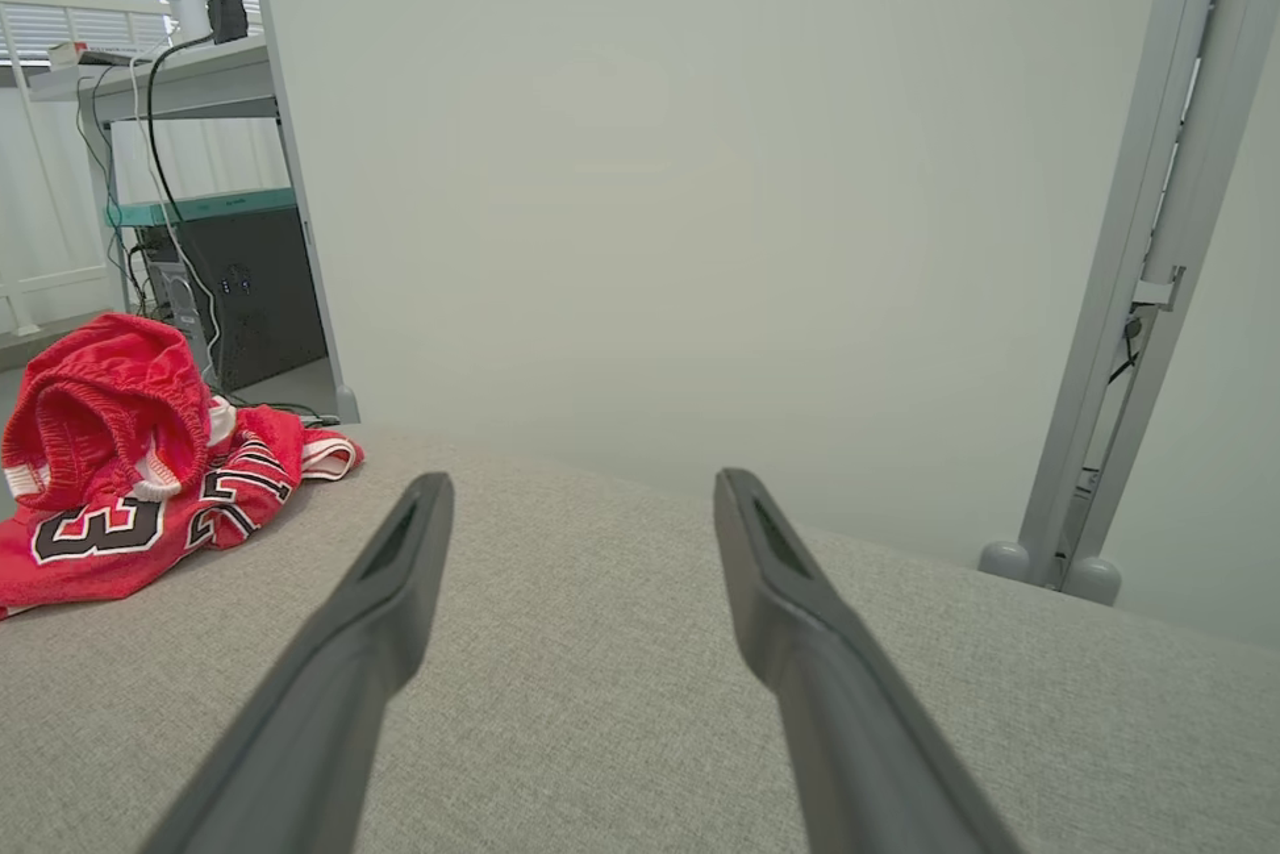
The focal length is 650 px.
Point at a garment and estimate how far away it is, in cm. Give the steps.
Location: (100, 486)
Endpoints: (15, 403), (137, 589)
Size in the image = sqrt((137 - 15)**2 + (589 - 403)**2) = 222 px
Physical size ~ 13.2 cm
Distance from the camera = focal length * physical size / size in the image = 650 * 13.2 / 222 = 38.6 cm
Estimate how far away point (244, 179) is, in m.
2.80
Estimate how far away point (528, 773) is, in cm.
24.6
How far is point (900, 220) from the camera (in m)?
0.56
